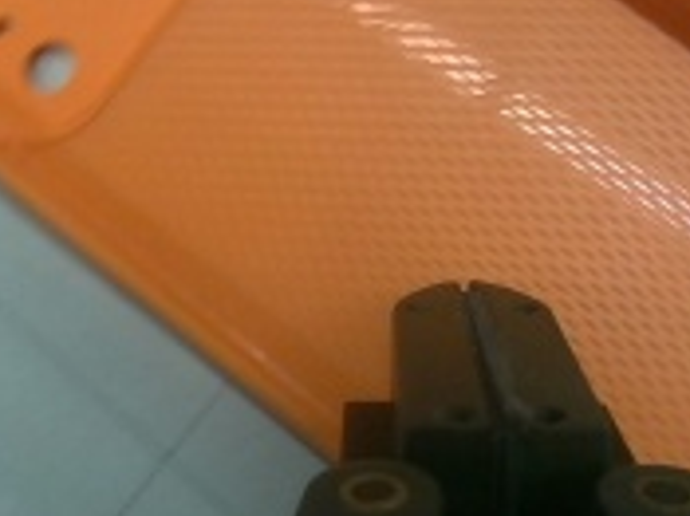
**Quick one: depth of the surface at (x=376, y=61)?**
12.1 centimetres

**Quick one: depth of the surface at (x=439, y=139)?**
11.8 centimetres

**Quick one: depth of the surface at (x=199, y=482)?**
11.9 centimetres

